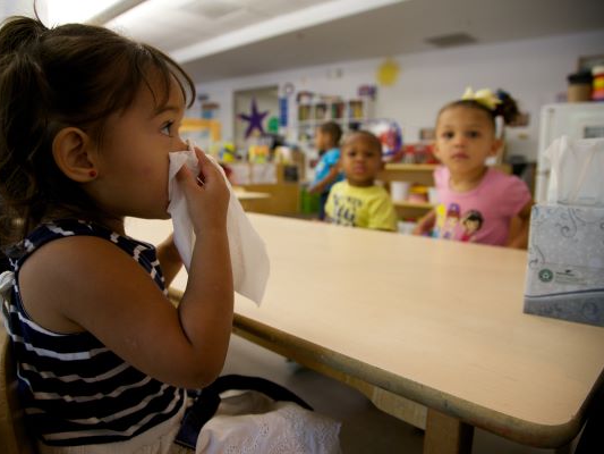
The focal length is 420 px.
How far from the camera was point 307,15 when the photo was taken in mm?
4902

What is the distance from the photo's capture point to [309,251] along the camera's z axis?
40.2 inches

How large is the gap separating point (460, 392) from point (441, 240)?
2.75 ft

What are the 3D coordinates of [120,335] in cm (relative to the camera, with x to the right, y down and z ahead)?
(-19, 11, 43)

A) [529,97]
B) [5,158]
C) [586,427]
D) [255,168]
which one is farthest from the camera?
[529,97]

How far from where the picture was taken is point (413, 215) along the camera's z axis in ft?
14.6

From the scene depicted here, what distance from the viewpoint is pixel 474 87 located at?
5.72 meters

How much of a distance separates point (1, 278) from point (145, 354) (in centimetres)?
26

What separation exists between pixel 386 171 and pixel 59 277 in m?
2.14

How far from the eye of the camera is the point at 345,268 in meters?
0.86

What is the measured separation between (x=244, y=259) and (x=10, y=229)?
348mm

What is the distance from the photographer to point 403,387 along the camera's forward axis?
1.38 ft

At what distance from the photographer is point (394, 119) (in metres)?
6.37

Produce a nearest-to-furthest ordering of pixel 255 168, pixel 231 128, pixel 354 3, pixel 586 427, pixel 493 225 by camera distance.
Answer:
1. pixel 586 427
2. pixel 493 225
3. pixel 255 168
4. pixel 354 3
5. pixel 231 128

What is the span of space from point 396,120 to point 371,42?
122 cm

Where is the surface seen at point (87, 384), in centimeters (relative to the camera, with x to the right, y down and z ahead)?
(-25, 19, 49)

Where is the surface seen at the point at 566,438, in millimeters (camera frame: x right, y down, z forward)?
(218, 175, 351)

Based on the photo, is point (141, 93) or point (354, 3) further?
point (354, 3)

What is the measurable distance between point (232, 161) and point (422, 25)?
2.80 meters

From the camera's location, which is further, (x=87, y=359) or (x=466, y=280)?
(x=466, y=280)

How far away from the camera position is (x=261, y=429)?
0.55 meters

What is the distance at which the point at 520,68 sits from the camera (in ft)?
17.7
